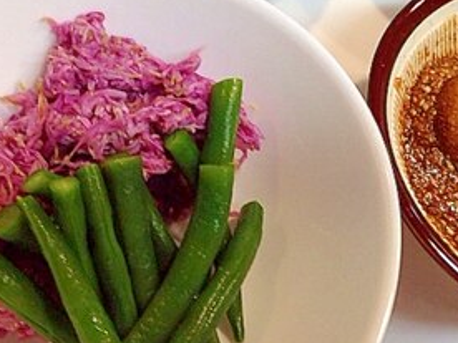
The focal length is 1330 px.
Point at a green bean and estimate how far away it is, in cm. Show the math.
Position in the image: (107, 249)
Edge pixels: (87, 164), (126, 332)
Apparent span = sqrt((126 - 87)^2 + (332 - 164)^2) = 172 px
Physical span ≈ 4.5 cm
Depth = focal length * physical span / apparent span = 1330 * 4.5 / 172 = 34.8 cm
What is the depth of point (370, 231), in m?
0.352
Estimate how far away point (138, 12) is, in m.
0.384
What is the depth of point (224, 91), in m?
0.374
